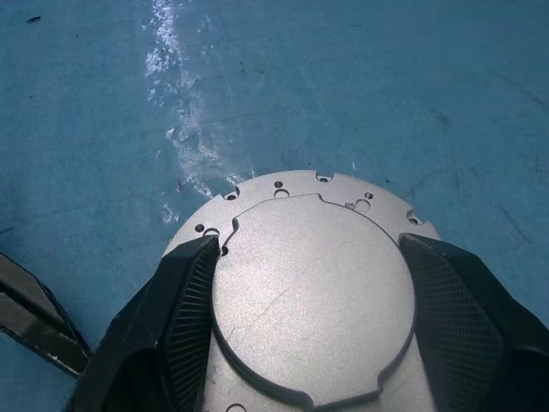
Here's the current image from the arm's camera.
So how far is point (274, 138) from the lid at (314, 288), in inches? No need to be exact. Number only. 4
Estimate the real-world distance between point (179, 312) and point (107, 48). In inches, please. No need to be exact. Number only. 8
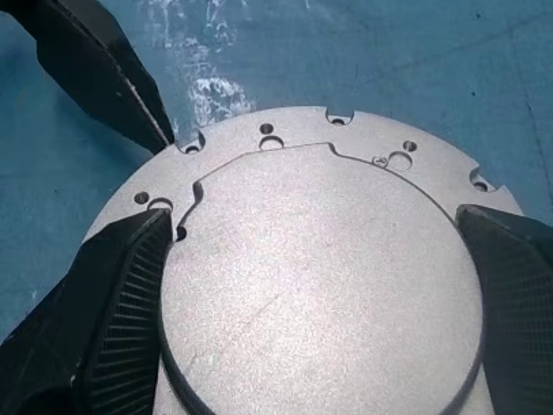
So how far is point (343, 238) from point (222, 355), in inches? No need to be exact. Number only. 1
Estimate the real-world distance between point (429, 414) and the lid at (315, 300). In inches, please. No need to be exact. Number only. 1
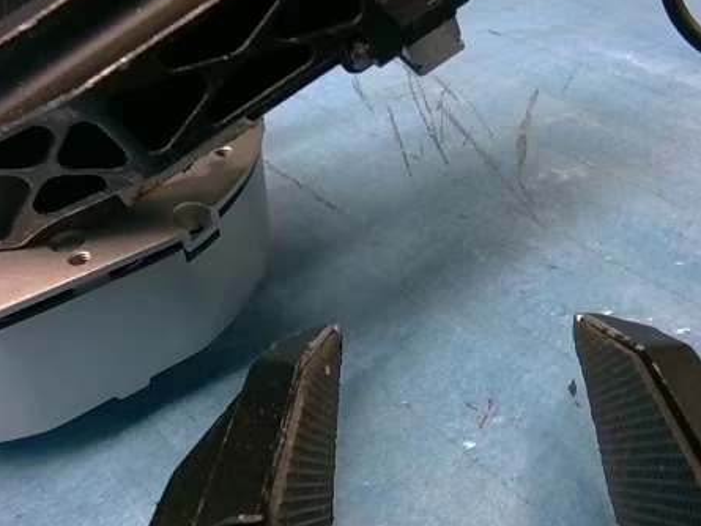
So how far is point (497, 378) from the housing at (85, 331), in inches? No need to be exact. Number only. 3
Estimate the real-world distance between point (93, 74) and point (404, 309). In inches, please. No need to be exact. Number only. 3
